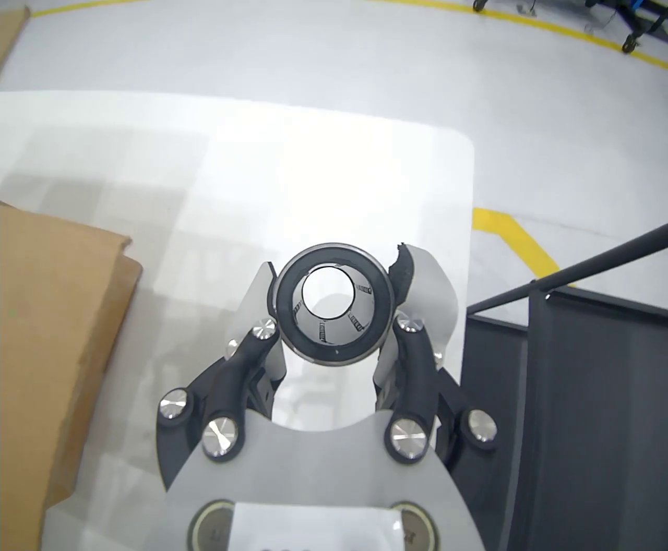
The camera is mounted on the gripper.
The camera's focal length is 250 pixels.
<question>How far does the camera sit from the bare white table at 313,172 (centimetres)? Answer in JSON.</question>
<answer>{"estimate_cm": 28.8}</answer>
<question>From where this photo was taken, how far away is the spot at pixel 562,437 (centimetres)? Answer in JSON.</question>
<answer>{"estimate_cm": 37.1}</answer>
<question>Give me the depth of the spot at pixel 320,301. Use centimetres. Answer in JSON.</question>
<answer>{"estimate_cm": 24.6}</answer>
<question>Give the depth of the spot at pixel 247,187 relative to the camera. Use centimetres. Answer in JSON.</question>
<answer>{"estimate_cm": 28.8}</answer>
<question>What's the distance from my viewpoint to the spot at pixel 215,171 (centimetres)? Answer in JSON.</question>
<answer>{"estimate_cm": 29.7}</answer>
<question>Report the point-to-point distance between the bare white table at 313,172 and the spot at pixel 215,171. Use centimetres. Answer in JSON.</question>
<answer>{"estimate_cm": 11.8}</answer>
